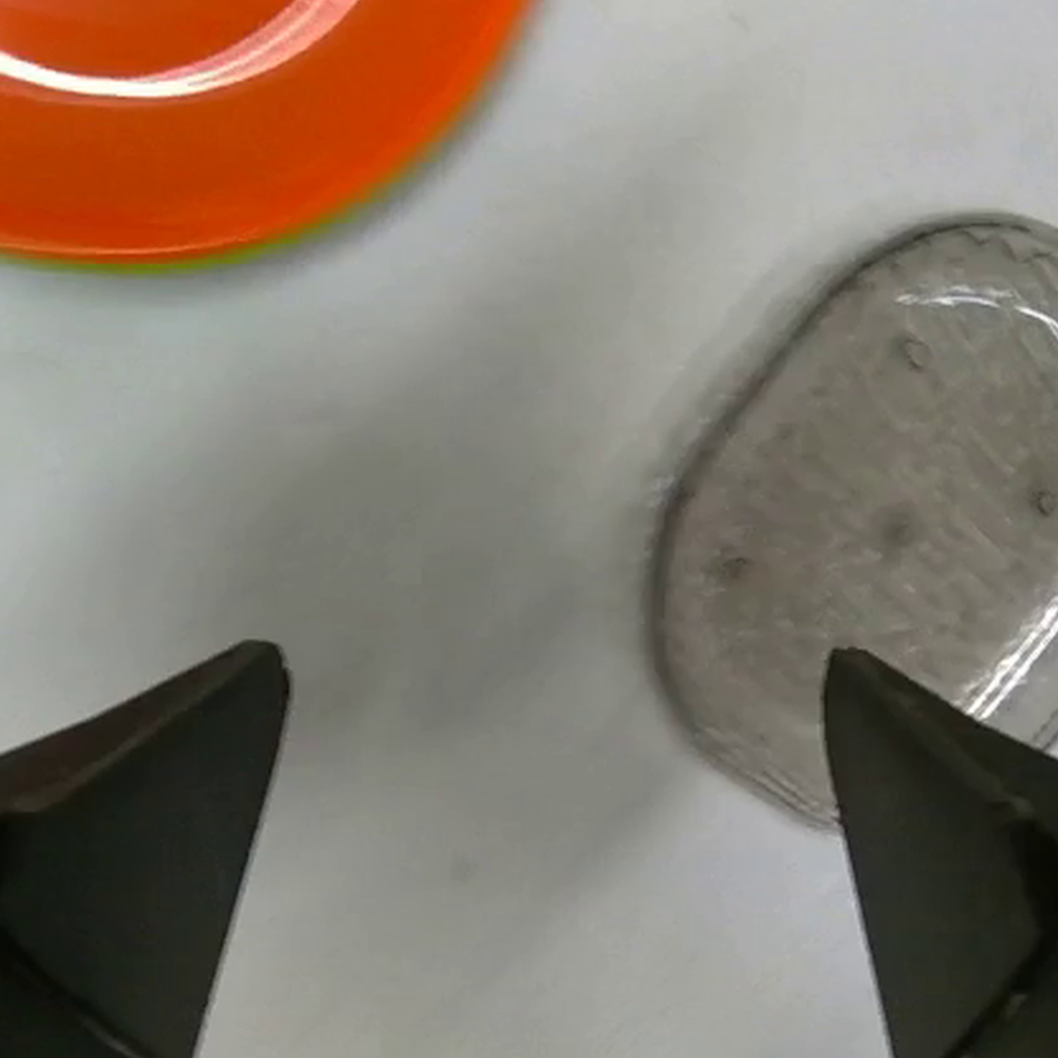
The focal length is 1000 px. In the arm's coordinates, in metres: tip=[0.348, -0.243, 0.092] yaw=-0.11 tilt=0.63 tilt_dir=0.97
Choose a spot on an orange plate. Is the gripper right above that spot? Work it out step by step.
Orange plate: pixel (41, 97)
Going straight down, the gripper lands at: (450, 525)
Gap right in the image ≈ -0.064 m
Gap up in the image ≈ 0.082 m
Image right, in the arm's axes = (cos(yaw), sin(yaw)) = (cos(-0.11), sin(-0.11)) = (0.994, -0.110)
Image up, in the arm's axes = (-sin(yaw), cos(yaw)) = (0.110, 0.994)
Move = gap right * image right + gap up * image up = -0.064 * (0.994, -0.110) + 0.082 * (0.110, 0.994) = (-0.055, 0.089) m
Goal = tip + move = (0.348, -0.243) + (-0.055, 0.089) = (0.293, -0.154) m
Length of the move = sqrt((-0.055)^2 + 0.089^2) = 0.105 m
Lined up (within 0.02 m)? 0.105 >= 0.02, so no
